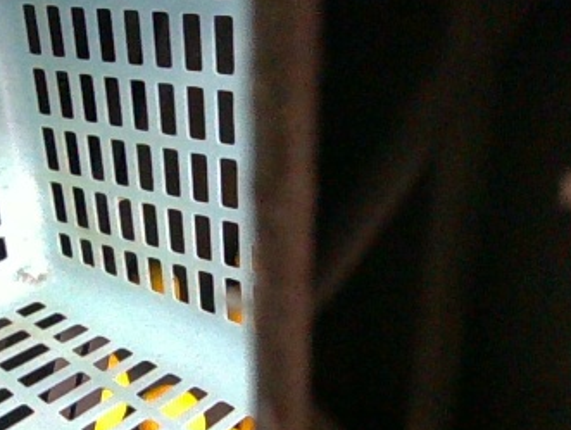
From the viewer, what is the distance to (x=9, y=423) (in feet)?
0.868

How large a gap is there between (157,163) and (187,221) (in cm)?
2.7

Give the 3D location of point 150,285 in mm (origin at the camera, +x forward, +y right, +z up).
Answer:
(314, -62, -33)

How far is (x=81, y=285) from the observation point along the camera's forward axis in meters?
0.335

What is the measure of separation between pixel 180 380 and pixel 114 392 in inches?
1.07

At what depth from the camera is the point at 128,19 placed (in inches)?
10.79

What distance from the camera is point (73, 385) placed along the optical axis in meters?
0.282

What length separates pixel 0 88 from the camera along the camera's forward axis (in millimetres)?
316

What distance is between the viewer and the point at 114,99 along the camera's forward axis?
29.0 centimetres

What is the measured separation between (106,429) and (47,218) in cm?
12.1

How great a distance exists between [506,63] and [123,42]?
0.714ft

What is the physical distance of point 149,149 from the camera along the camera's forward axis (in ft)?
0.947

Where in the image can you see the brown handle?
(490, 287)

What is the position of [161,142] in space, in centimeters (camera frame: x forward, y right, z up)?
(28.4, -5.0, 2.9)

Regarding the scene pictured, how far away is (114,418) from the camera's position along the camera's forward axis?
0.265 meters
